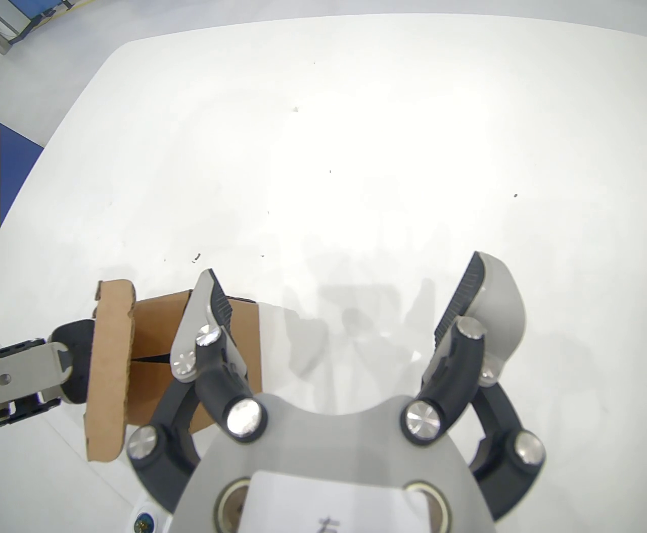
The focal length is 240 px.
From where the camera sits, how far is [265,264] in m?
0.234

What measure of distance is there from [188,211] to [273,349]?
0.190 m

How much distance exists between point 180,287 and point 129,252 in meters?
0.096

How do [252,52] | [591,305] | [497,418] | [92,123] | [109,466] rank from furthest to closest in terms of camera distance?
[92,123] → [252,52] → [109,466] → [591,305] → [497,418]

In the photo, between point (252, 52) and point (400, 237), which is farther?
point (252, 52)

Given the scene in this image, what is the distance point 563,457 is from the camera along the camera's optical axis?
0.148m

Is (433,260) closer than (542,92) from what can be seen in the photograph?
Yes

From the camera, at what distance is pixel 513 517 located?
144 mm

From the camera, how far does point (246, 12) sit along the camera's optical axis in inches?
62.86

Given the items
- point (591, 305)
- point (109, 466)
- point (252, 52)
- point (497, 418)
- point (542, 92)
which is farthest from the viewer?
point (252, 52)

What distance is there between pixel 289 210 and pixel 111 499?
0.323 meters

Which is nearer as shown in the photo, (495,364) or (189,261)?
(495,364)

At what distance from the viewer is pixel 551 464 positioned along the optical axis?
149mm

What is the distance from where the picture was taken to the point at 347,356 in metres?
0.195

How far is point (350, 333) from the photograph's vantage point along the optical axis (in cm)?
20.0

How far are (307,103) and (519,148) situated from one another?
230 mm

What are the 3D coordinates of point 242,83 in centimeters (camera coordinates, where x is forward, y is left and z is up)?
(32.4, 12.6, 24.5)

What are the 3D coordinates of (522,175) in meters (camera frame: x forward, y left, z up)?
(0.210, -0.167, 0.073)

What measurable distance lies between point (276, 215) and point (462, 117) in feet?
0.692

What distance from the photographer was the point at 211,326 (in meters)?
0.083

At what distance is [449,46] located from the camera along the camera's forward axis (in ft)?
0.882

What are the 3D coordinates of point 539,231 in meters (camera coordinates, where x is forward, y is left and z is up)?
(0.194, -0.167, 0.022)

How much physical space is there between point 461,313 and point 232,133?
326 mm
